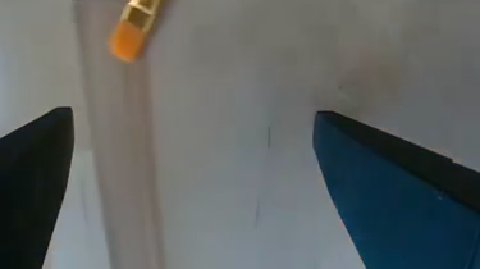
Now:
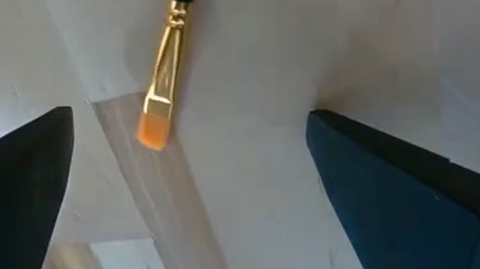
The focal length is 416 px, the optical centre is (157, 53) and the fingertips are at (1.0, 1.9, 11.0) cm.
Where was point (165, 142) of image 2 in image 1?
[136, 56]
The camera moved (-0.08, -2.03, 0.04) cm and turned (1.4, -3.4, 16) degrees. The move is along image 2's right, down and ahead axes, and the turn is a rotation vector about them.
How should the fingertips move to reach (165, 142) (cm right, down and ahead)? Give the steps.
Same point in image 1: (136, 56)
Lens distortion: small
With the camera's turn undone = (136, 56) rotated by (-1.4, 3.4, -16) degrees = (163, 68)
Shift in y = 68 − 142 = -74 px
Pixels from centre = 68 − 53 = 15 px
Depth = (focal length × move down − pixels from centre × move ahead) / shift = (416 × (-2.03) − 15 × 0.04) / (-74) = (-844.48 − 0.6) / (-74) = -845.08 / (-74) = 11.4 cm
Right of the camera = (x − centre x) × depth / focal length = (165 − 157) × 11.4 / 416 = 0.2 cm
Down from the camera = (y − centre y) × depth / focal length = (142 − 53) × 11.4 / 416 = 2.4 cm
From the fingertips = (right, down, depth) − fingertips = (0.2, 2.4, 11.4) − (1.0, 1.9, 11.0) = (-0.8, 0.5, 0.4) cm
Would closing now pinch that exact spot? yes
